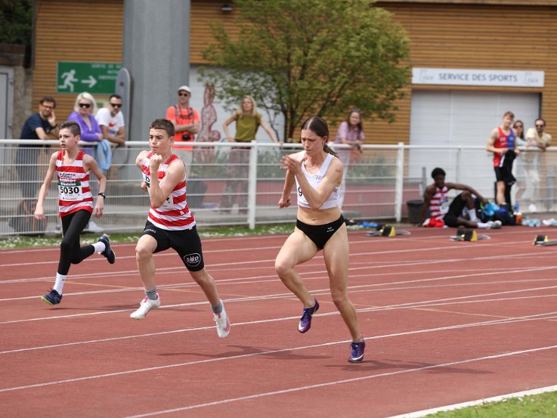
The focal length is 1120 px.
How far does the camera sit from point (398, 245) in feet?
61.1

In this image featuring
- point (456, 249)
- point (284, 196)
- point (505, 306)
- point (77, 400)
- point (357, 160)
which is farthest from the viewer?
point (357, 160)

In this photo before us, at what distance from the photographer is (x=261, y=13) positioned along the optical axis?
25896 millimetres

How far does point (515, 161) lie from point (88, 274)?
12.8 meters

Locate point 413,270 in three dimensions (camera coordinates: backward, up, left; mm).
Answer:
(-15241, -846, -1837)

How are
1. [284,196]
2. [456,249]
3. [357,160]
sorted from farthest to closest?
1. [357,160]
2. [456,249]
3. [284,196]

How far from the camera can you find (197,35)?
34.5 meters

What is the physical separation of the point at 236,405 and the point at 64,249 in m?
4.95

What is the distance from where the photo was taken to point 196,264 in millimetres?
9390

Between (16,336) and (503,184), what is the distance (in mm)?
15643

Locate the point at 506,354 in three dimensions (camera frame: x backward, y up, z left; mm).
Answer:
(-9060, -1179, -1855)

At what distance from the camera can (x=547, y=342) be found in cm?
966

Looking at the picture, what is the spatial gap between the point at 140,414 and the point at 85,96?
11.2 metres

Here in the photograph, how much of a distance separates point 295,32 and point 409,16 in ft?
32.7

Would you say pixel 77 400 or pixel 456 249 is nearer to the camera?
pixel 77 400

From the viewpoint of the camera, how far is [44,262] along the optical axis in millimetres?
15133

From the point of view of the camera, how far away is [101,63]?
107 ft

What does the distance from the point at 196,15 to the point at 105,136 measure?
1732 cm

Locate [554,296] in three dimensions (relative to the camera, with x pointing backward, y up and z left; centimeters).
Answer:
(-1287, -101, -319)

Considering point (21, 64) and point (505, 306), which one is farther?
point (21, 64)

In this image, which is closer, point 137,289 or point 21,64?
point 137,289

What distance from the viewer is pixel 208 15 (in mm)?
34492

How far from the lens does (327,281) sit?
13.9m
